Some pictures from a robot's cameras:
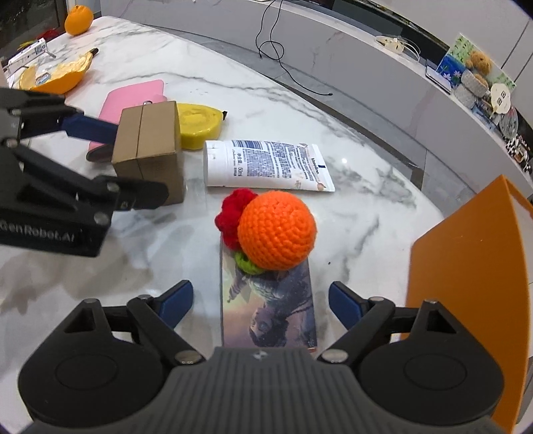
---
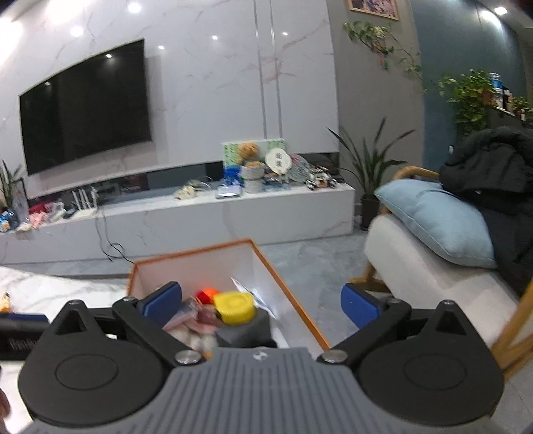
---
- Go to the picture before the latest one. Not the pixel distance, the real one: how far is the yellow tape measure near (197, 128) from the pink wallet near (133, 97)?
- 3.7 in.
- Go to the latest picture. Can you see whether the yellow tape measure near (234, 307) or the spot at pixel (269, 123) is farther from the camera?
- The spot at pixel (269, 123).
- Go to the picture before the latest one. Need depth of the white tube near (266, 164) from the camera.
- 7.7 in.
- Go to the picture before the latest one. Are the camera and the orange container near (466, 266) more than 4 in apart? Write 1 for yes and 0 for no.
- 1
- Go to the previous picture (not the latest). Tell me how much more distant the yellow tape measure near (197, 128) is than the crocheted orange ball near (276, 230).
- 3.8 in.
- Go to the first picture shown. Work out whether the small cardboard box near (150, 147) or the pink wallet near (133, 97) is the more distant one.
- The pink wallet.
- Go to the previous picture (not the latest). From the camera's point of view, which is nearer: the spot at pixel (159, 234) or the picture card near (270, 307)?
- The picture card near (270, 307).
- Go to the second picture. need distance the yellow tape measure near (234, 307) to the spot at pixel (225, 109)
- 55.3 in.
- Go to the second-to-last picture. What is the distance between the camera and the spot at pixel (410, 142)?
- 39.4 in.
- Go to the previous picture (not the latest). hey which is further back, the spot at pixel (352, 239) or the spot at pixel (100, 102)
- The spot at pixel (100, 102).
